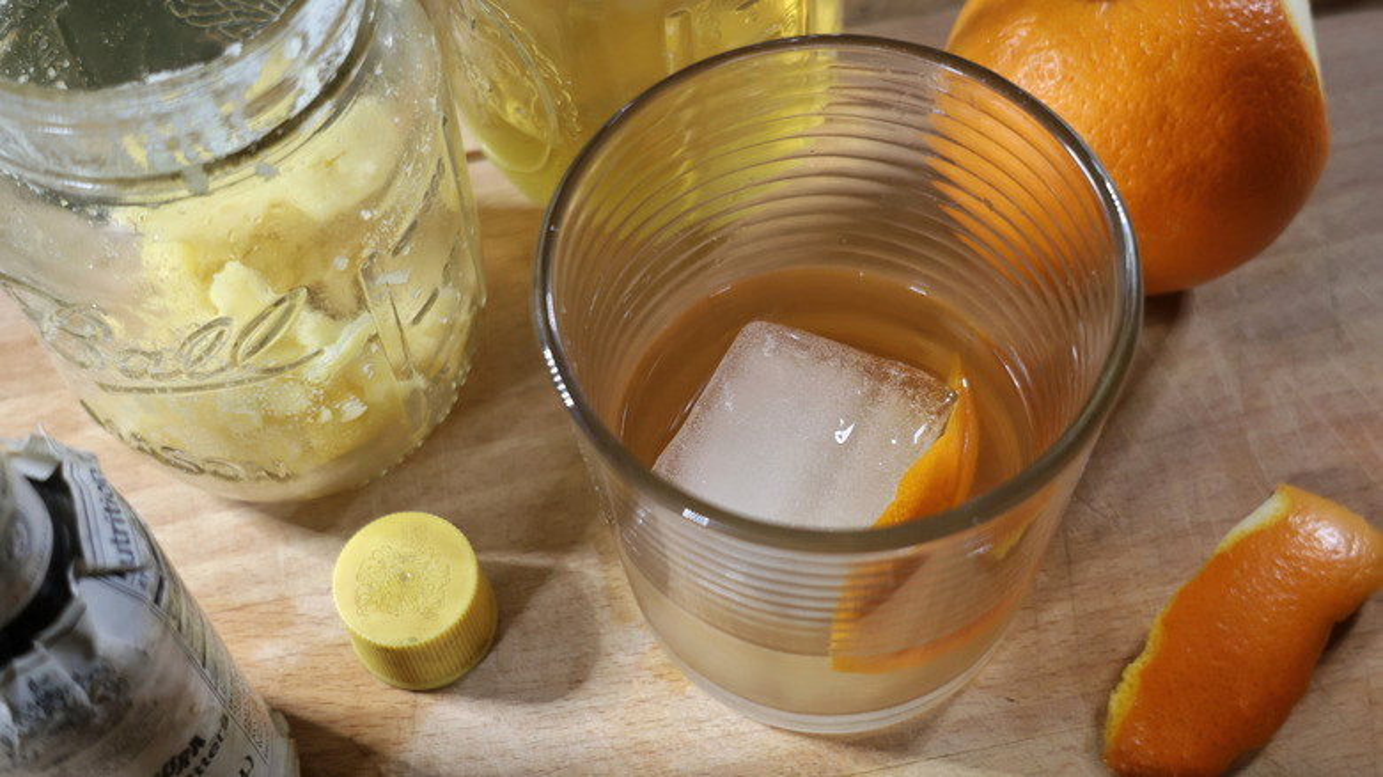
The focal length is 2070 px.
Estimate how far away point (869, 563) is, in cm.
29.1
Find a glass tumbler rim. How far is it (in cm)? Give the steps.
Location: (867, 534)
Edges: (538, 343), (1139, 306)
Size in the image = √((1139 - 538)² + (343 - 306)²) = 602 px
Actual size ≈ 8.6 cm
Depth = focal length × actual size / size in the image = 2070 × 8.6 / 602 = 29.6 cm
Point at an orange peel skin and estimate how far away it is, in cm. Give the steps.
Location: (917, 502)
Edges: (864, 673), (963, 368)
Size in the image = √((963 - 864)² + (673 - 368)²) = 321 px
Actual size ≈ 5.1 cm
Depth = focal length × actual size / size in the image = 2070 × 5.1 / 321 = 32.9 cm
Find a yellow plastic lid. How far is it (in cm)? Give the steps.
Location: (414, 600)
Edges: (378, 518), (451, 682)
Size in the image = √((451 - 378)² + (682 - 518)²) = 180 px
Actual size ≈ 3.1 cm
Depth = focal length × actual size / size in the image = 2070 × 3.1 / 180 = 35.6 cm
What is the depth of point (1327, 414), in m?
0.383
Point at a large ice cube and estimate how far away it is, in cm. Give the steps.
Location: (805, 428)
Edges: (664, 449), (947, 414)
Size in the image = √((947 - 664)² + (449 - 414)²) = 285 px
Actual size ≈ 4.7 cm
Depth = focal length × actual size / size in the image = 2070 × 4.7 / 285 = 34.1 cm
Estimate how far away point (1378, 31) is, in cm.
43.1
